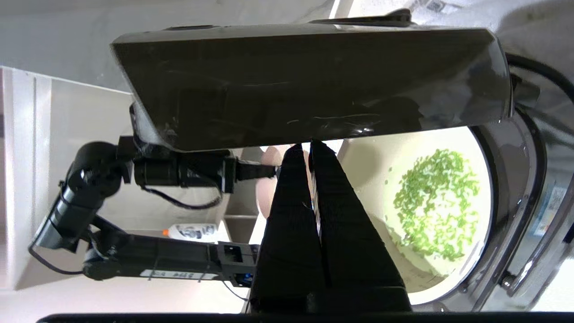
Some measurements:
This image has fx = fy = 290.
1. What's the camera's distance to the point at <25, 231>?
1086 mm
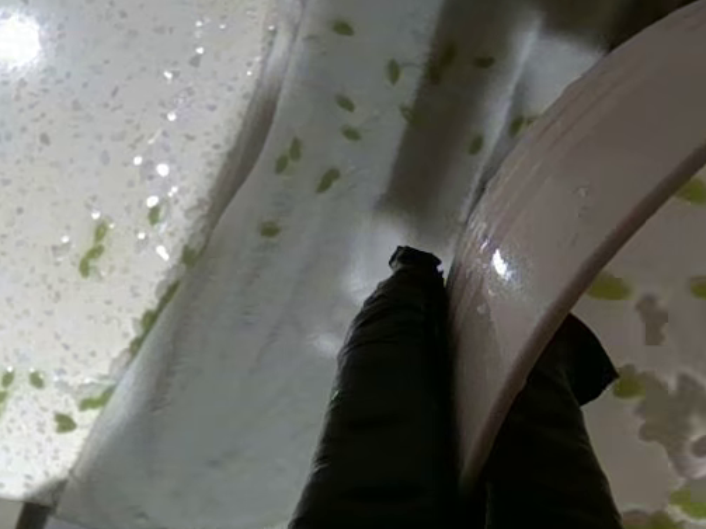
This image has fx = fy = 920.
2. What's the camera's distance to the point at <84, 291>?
360 mm
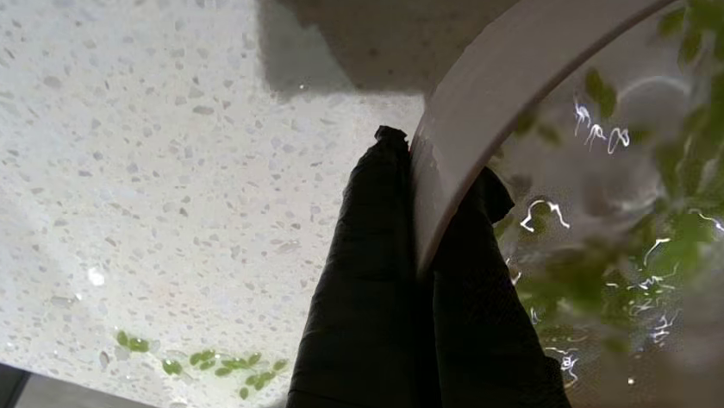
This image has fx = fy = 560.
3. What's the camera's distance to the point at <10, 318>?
228 mm
